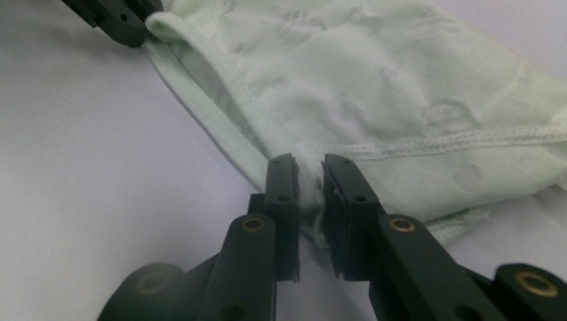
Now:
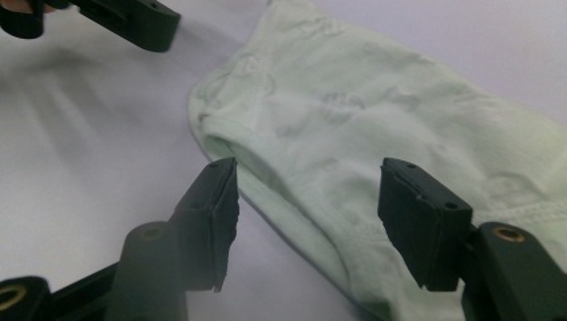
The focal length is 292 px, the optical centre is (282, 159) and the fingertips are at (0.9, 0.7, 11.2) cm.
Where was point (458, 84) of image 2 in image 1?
[423, 7]
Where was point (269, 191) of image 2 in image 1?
[215, 107]
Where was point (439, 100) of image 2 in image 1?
[401, 24]
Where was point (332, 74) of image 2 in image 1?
out of view
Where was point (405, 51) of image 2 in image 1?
out of view
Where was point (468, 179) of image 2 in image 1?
[412, 105]
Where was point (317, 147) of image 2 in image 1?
[269, 66]
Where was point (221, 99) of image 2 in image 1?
[178, 11]
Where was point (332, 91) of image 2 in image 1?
[293, 9]
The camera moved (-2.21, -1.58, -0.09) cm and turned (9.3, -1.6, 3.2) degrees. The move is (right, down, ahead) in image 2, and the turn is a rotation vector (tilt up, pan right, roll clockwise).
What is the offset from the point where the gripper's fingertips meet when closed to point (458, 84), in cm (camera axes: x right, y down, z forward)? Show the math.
In image 1: (423, 7)
Lens distortion: small
Without the rotation = (423, 7) rotated by (-9.3, 1.6, -3.2) degrees = (416, 54)
Parallax in x = 416 - 458 = -42 px
Pixels from centre = 416 - 282 = 134 px
Depth = (focal length · move right - pixels from centre · move ahead) / parallax = (292 · (-2.21) - 134 · (-0.09)) / (-42) = (-645.32 - (-12.06)) / (-42) = -633.26 / (-42) = 15.1 cm
Right of the camera = (x - centre x) · depth / focal length = (458 - 282) · 15.1 / 292 = 9.1 cm
Down from the camera = (y - centre y) · depth / focal length = (84 - 159) · 15.1 / 292 = -3.9 cm
From the fingertips = (right, down, depth) - fingertips = (9.1, -3.9, 15.1) - (0.9, 0.7, 11.2) = (8.2, -4.6, 3.9) cm
Between the fingers? no
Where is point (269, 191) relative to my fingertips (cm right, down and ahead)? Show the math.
In image 1: (215, 107)
Lens distortion: small
Without the rotation = (215, 107) rotated by (-9.3, 1.6, -3.2) degrees = (223, 159)
Parallax in x = 223 - 269 = -46 px
Pixels from centre = 223 - 282 = -59 px
Depth = (focal length · move right - pixels from centre · move ahead) / parallax = (292 · (-2.21) - (-59) · (-0.09)) / (-46) = (-645.32 - 5.31) / (-46) = -650.63 / (-46) = 14.1 cm
Right of the camera = (x - centre x) · depth / focal length = (269 - 282) · 14.1 / 292 = -0.6 cm
Down from the camera = (y - centre y) · depth / focal length = (191 - 159) · 14.1 / 292 = 1.5 cm
From the fingertips = (right, down, depth) - fingertips = (-0.6, 1.5, 14.1) - (0.9, 0.7, 11.2) = (-1.5, 0.8, 2.9) cm
Between the fingers? no
